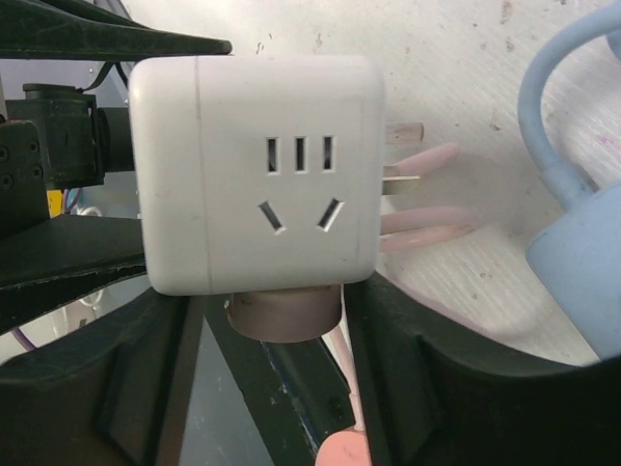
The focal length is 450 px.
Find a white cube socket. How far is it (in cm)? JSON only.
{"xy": [259, 129], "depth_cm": 9.8}
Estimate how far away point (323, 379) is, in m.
0.30
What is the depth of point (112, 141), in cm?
41.2
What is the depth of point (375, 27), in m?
0.23
